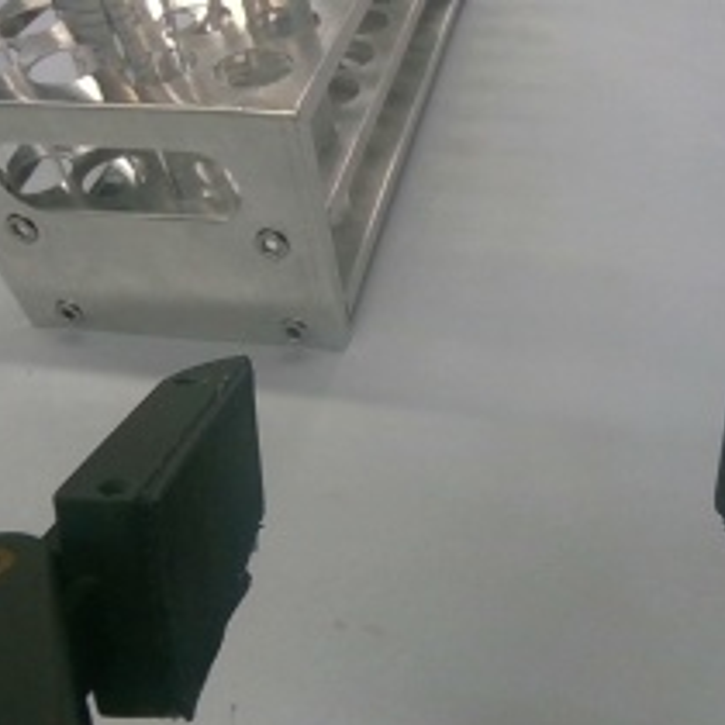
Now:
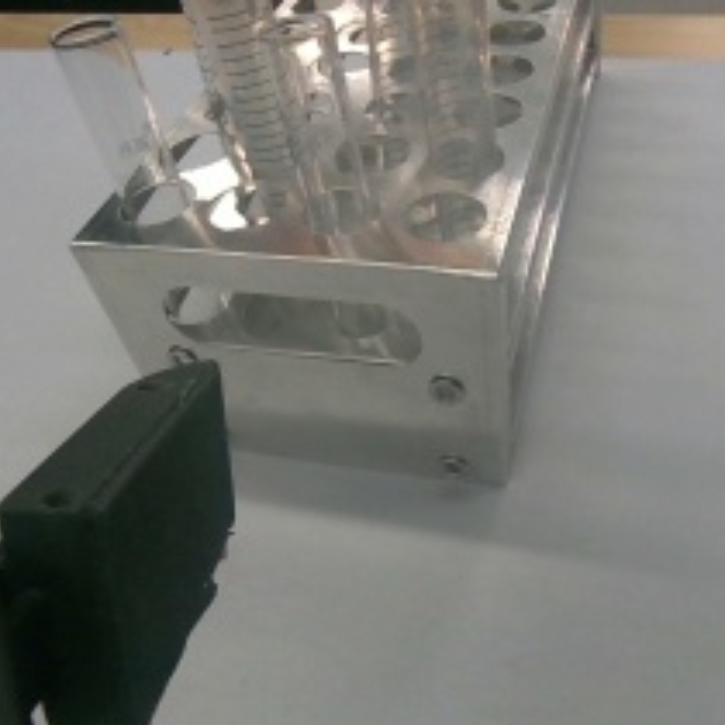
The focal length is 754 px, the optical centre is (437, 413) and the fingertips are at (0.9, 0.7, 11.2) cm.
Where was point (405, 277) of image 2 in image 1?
[212, 121]
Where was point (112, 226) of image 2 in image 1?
out of view
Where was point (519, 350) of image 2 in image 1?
[349, 213]
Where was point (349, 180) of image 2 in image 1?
[168, 41]
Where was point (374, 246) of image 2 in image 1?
[185, 95]
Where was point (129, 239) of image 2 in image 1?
out of view
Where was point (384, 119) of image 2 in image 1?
out of view
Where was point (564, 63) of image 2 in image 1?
out of view
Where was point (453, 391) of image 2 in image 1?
[278, 245]
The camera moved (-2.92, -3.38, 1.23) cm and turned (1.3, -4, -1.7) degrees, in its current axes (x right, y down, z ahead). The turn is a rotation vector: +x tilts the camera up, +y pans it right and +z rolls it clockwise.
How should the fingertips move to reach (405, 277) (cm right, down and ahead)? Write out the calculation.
Same point in image 1: (212, 121)
Lens distortion: small
Corrected for the turn = (212, 121) rotated by (-1.3, 4, 1.7) degrees = (278, 140)
Disparity in y = 140 - 277 = -137 px
Pixels from centre = 140 - 413 = -273 px
Depth = (focal length × move down - pixels from centre × move ahead) / disparity = (754 × (-3.38) - (-273) × 1.23) / (-137) = (-2548.52 - (-335.79)) / (-137) = -2212.73 / (-137) = 16.2 cm
Right of the camera = (x - centre x) × depth / focal length = (405 - 437) × 16.2 / 754 = -0.7 cm
Down from the camera = (y - centre y) × depth / focal length = (277 - 413) × 16.2 / 754 = -2.9 cm
From the fingertips = (right, down, depth) - fingertips = (-0.7, -2.9, 16.2) - (0.9, 0.7, 11.2) = (-1.6, -3.6, 5.0) cm
Between the fingers? no
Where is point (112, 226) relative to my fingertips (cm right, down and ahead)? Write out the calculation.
Same point in image 1: out of view, so can't triangulate
Estimated depth ≈ 17.6 cm
Right of the camera = (x - centre x) × depth / focal length = (112 - 437) × 17.6 / 754 = -7.6 cm
Down from the camera = (y - centre y) × depth / focal length = (226 - 413) × 17.6 / 754 = -4.4 cm
From the fingertips = (right, down, depth) - fingertips = (-7.6, -4.4, 17.6) - (0.9, 0.7, 11.2) = (-8.5, -5.1, 6.4) cm
Between the fingers? no
